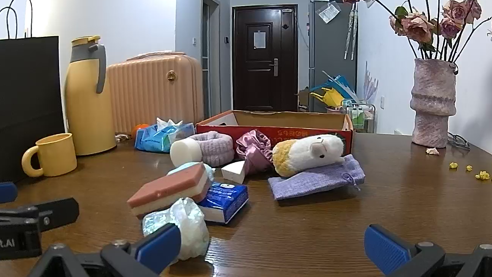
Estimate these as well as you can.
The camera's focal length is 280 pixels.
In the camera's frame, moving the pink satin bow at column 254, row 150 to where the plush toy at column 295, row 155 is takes 6.3cm to the right, 0.9cm down and 4.3cm back.
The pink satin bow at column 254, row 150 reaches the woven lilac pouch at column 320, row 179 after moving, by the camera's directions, 9.9cm to the right, 4.4cm down and 6.4cm back.
